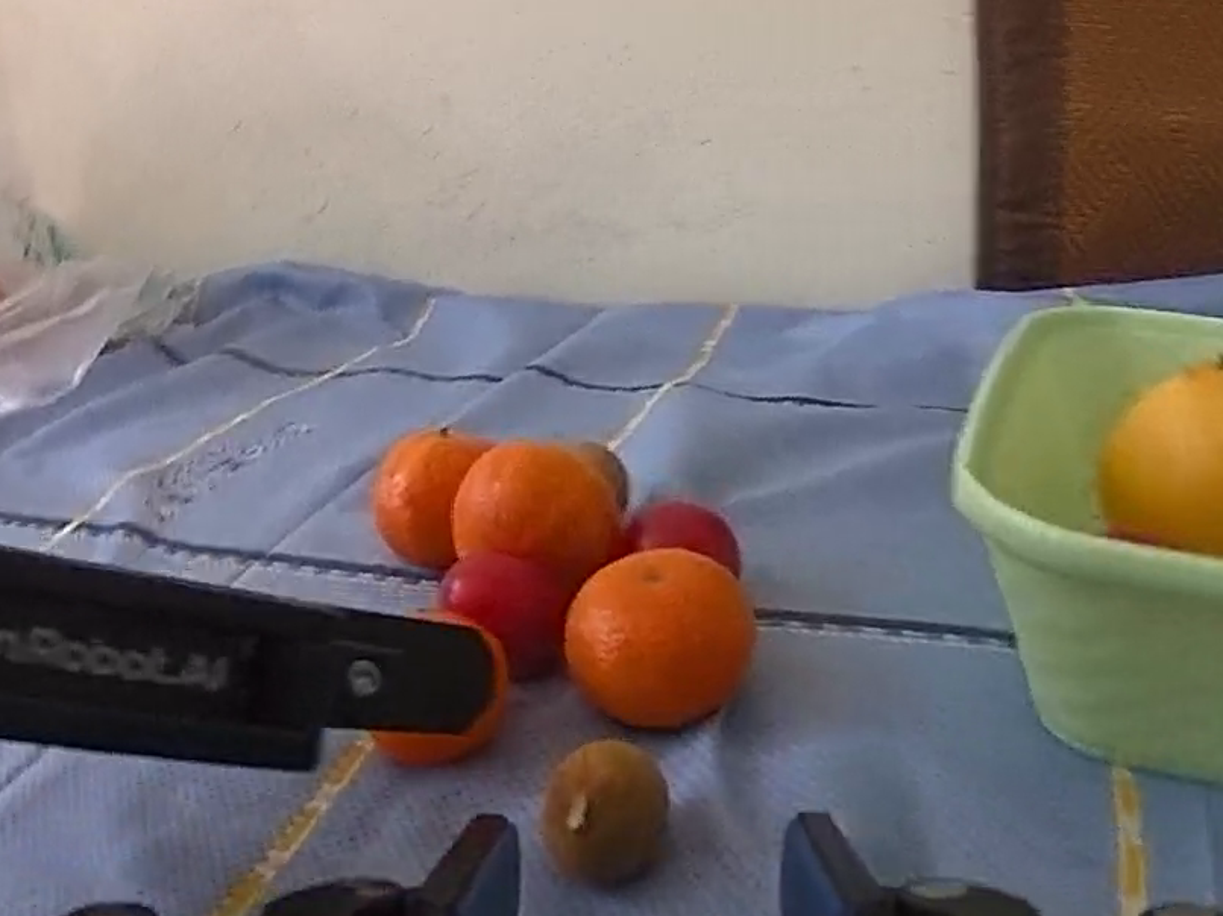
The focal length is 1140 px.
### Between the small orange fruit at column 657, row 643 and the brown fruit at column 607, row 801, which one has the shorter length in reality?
The brown fruit

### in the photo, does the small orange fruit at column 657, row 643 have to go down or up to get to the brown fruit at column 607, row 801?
Down

